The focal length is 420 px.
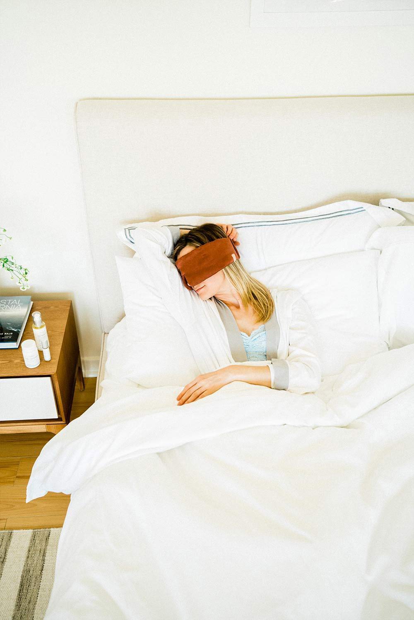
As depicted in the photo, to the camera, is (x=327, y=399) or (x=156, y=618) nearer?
(x=156, y=618)

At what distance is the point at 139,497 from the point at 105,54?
1.38 metres

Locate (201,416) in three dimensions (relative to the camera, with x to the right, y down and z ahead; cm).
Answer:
(-1, 27, 106)

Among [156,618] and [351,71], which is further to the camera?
[351,71]

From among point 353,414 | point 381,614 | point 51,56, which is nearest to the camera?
point 381,614

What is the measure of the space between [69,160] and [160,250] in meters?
0.54

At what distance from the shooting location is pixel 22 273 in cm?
162

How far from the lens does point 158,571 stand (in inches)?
33.5

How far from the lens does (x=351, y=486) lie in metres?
0.94

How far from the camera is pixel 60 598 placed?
84cm

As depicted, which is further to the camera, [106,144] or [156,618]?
[106,144]

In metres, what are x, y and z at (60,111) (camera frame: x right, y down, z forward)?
(-0.52, -0.71, 1.51)

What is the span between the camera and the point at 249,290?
1.48 meters

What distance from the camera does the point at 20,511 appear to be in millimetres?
1526

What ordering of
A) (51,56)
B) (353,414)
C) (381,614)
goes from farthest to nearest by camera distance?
(51,56), (353,414), (381,614)

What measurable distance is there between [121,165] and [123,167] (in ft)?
0.04

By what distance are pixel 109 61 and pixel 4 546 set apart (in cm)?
168

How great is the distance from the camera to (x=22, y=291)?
6.01ft

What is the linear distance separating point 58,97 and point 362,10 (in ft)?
3.51

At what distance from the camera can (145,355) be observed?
52.9 inches

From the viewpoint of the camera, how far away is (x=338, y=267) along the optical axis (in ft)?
4.95

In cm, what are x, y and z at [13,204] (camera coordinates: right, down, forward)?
(-76, -41, 165)

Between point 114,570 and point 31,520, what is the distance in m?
0.81
